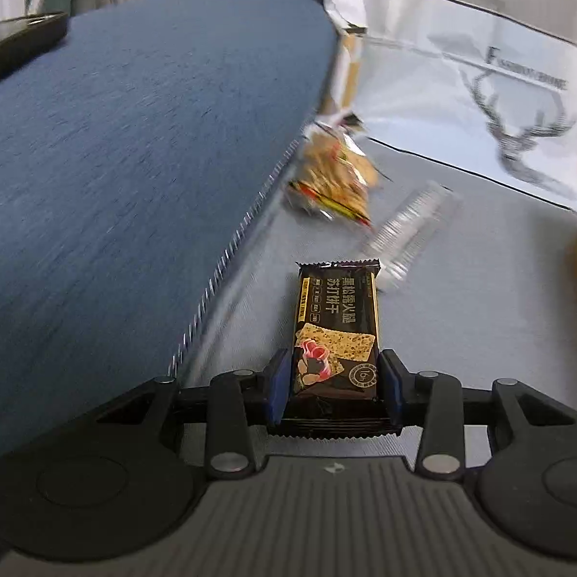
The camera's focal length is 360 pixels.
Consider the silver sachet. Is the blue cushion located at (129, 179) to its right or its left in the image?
Left.
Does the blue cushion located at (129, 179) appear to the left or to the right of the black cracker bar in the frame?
Left.
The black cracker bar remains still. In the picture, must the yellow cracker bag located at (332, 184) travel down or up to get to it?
Down.
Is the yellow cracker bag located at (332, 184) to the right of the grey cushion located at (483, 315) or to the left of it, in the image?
Left.
